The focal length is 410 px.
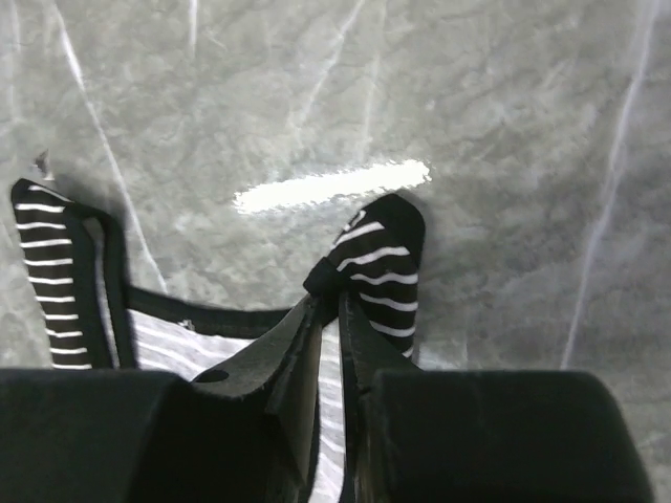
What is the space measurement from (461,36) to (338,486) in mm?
185

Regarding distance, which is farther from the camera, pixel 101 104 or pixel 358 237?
pixel 101 104

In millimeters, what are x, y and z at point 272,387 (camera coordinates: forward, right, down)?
(80, -14, 27)

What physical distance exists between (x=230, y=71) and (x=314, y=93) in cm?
3.6

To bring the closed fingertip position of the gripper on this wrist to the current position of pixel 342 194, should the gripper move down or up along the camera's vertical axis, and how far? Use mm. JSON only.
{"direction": "up", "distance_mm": 38}

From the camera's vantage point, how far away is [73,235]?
7.33 inches

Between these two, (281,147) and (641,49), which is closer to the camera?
(641,49)

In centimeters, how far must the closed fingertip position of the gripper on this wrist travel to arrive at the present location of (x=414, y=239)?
3.8

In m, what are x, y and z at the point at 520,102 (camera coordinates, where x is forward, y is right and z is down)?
(0.122, 0.052, -0.044)

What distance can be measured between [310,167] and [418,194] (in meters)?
0.041

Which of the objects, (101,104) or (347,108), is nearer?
(347,108)

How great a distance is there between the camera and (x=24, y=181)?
0.628ft

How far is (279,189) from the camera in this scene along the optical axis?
0.519 ft

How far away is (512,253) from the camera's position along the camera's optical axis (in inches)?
5.23

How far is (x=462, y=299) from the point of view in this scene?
143mm

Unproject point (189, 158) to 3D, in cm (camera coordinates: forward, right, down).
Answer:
(17.0, -6.4, -3.8)

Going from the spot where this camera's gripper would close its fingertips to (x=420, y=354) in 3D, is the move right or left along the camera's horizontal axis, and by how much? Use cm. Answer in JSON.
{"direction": "right", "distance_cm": 3.4}

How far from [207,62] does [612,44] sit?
5.28 inches

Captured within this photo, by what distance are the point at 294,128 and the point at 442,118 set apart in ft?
0.175

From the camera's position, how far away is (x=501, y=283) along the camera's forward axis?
0.448 feet

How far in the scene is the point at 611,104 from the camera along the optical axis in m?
0.113

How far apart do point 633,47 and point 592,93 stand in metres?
0.014

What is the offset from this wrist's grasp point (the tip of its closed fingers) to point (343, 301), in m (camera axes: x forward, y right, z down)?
(-0.011, 0.005, -0.001)

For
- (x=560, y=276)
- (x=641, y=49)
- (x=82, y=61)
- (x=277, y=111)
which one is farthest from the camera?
(x=82, y=61)

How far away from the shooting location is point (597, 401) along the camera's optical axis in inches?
1.26

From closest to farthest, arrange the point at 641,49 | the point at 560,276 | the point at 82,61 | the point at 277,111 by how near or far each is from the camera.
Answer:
the point at 641,49, the point at 560,276, the point at 277,111, the point at 82,61

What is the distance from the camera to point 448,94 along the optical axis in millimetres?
128
